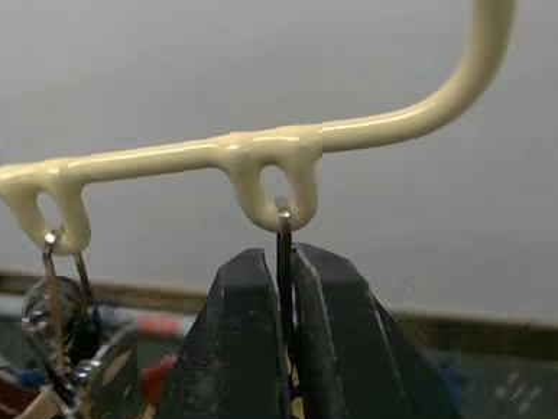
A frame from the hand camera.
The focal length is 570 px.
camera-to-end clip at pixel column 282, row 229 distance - 100 mm.
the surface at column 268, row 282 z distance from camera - 84 mm.
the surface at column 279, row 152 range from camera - 96 mm.
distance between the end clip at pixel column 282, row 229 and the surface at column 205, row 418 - 43 mm.
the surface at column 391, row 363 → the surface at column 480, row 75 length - 45 mm.
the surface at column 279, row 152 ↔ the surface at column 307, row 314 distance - 29 mm.
